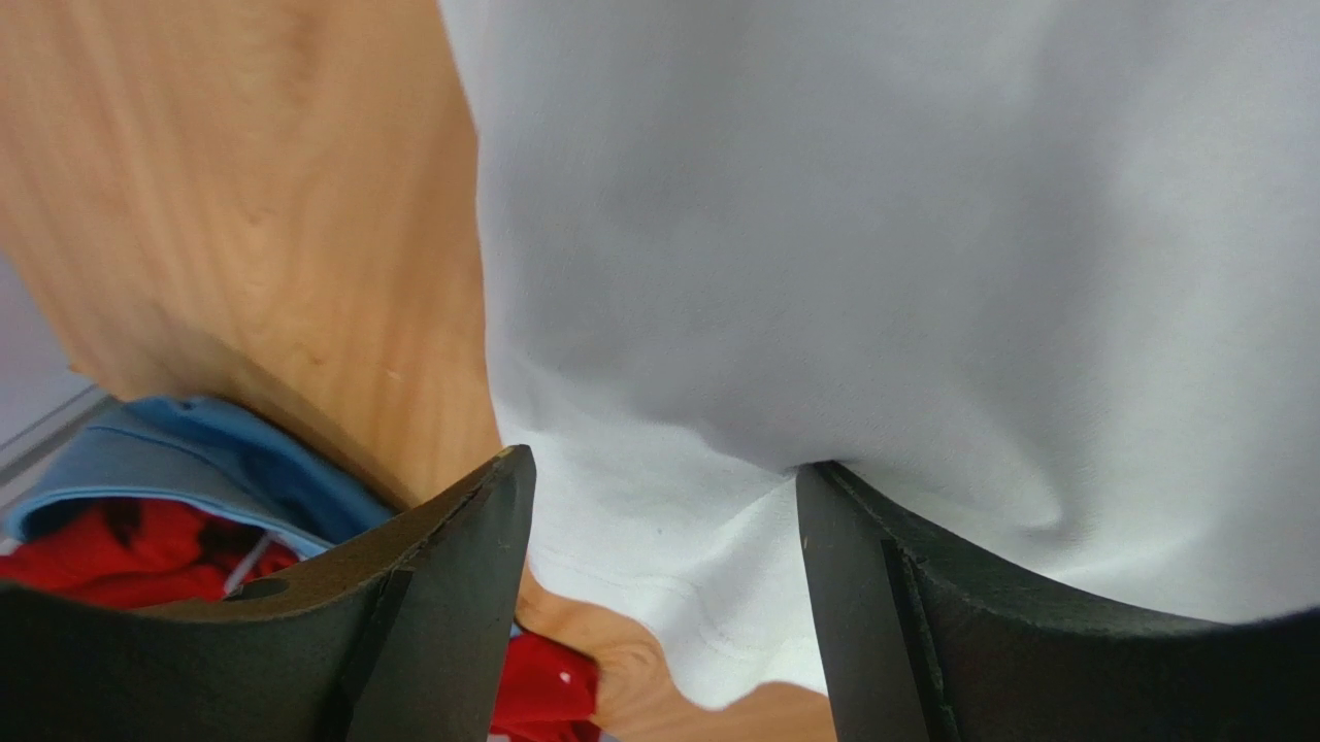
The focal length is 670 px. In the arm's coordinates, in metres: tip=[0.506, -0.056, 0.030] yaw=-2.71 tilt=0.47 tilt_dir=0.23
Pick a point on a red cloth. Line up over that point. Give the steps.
Red cloth: at (144, 552)
Where the gripper would land: (692, 421)
Gap right in the image: about -0.190 m
Gap up in the image: about -0.105 m
Image right, in the arm's axes = (cos(yaw), sin(yaw)) = (cos(-2.71), sin(-2.71)) = (-0.908, -0.418)
Image up, in the arm's axes = (-sin(yaw), cos(yaw)) = (0.418, -0.908)
Move = gap right * image right + gap up * image up = -0.190 * (-0.908, -0.418) + (-0.105) * (0.418, -0.908) = (0.129, 0.175) m
New position = tip + move = (0.506, -0.056) + (0.129, 0.175) = (0.635, 0.119) m
Distance to move = sqrt(0.129^2 + 0.175^2) = 0.217 m
Lined up to begin with (within 0.02 m)? 0.217 >= 0.02, so no
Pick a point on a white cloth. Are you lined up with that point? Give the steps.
White cloth: at (900, 238)
Where the gripper would land: (692, 421)
Gap right in the image: about 0.035 m
Gap up in the image: about 0.061 m
Image right, in the arm's axes = (cos(yaw), sin(yaw)) = (cos(-2.71), sin(-2.71)) = (-0.908, -0.418)
Image up, in the arm's axes = (-sin(yaw), cos(yaw)) = (0.418, -0.908)
Move = gap right * image right + gap up * image up = 0.035 * (-0.908, -0.418) + 0.061 * (0.418, -0.908) = (-0.006, -0.070) m
New position = tip + move = (0.506, -0.056) + (-0.006, -0.070) = (0.500, -0.126) m
Distance to move = sqrt((-0.006)^2 + (-0.070)^2) = 0.070 m
Lined up (within 0.02 m)? 0.070 >= 0.02, so no
